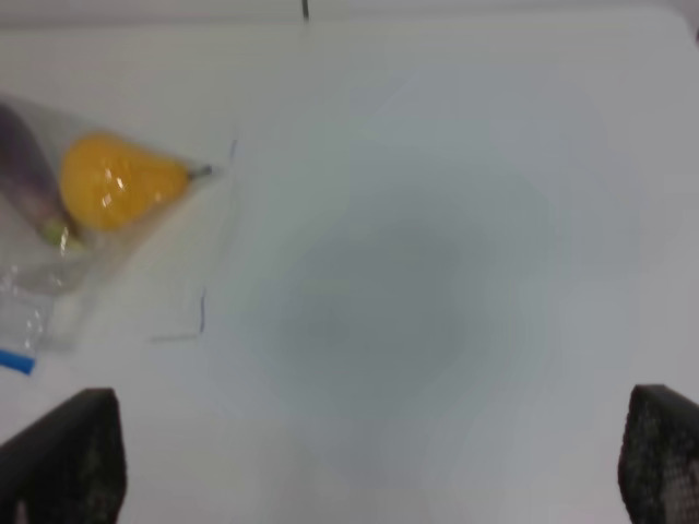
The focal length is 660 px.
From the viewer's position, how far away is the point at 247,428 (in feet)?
1.33

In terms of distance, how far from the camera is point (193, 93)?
61.0 cm

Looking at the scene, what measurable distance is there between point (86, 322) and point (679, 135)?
482 millimetres

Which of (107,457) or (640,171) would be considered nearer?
(107,457)

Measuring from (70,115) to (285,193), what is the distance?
222 mm

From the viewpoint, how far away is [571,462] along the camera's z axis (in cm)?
38.5

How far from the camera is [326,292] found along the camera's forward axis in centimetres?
46.8

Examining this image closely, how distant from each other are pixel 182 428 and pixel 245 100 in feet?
1.03

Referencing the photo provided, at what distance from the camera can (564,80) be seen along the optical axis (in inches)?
23.69

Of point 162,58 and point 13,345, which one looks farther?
point 162,58

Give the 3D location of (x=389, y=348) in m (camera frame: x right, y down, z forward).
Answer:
(0.025, 0.056, 0.437)

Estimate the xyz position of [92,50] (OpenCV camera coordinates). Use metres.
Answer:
(-0.253, -0.207, 0.655)

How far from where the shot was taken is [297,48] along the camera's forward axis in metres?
0.65

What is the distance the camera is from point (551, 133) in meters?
0.56

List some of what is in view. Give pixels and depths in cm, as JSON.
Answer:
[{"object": "pear", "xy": [115, 180], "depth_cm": 48.3}]

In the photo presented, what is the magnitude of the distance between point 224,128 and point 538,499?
1.270 feet

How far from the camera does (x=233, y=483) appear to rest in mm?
386

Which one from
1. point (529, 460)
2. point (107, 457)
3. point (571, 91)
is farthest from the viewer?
point (571, 91)
